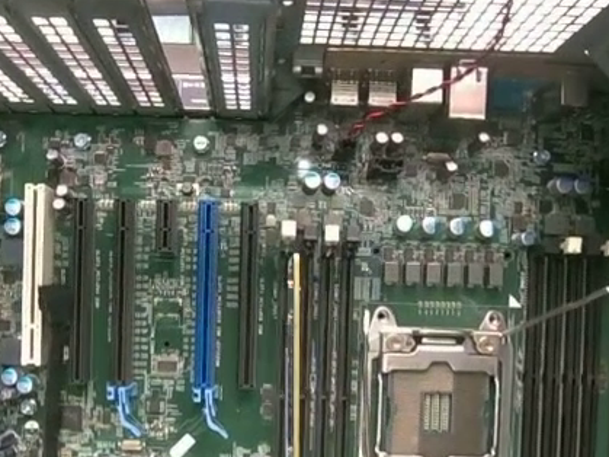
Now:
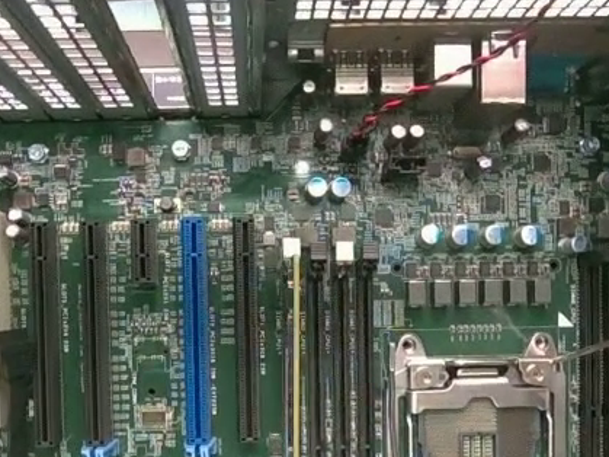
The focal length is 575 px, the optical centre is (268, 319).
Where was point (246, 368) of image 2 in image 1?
[246, 328]
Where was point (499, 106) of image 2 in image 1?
[463, 121]
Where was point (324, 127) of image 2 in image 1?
[321, 131]
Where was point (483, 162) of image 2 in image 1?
[450, 166]
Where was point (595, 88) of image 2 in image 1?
[547, 109]
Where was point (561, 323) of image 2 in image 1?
[511, 304]
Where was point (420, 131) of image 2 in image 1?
[400, 138]
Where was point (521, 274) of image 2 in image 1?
[479, 261]
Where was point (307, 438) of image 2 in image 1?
[294, 390]
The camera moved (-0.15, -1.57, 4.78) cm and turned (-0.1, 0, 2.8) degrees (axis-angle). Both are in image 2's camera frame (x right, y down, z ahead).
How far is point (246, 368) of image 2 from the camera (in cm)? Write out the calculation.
Match in image 1: (246, 328)
Lens distortion: small
Without the rotation = (246, 328) rotated by (0.1, 0, -2.8) degrees = (246, 328)
Shift in y = 328 − 368 = -40 px
Pixels from centre = 328 − 319 = 9 px
Depth = (focal length × move down − pixels from centre × move ahead) / shift = (575 × (-1.57) − 9 × 4.78) / (-40) = (-902.75 − 43.02) / (-40) = -945.77 / (-40) = 23.6 cm
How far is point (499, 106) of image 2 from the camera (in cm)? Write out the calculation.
Match in image 1: (463, 121)
Lens distortion: small
Without the rotation = (463, 121) rotated by (0.1, 0, -2.8) degrees = (453, 111)
Shift in x = 453 − 499 = -46 px
Pixels from centre = 453 − 268 = 185 px
Depth = (focal length × move right − pixels from centre × move ahead) / shift = (575 × (-0.15) − 185 × 4.78) / (-46) = (-86.25 − 884.3) / (-46) = -970.55 / (-46) = 21.1 cm
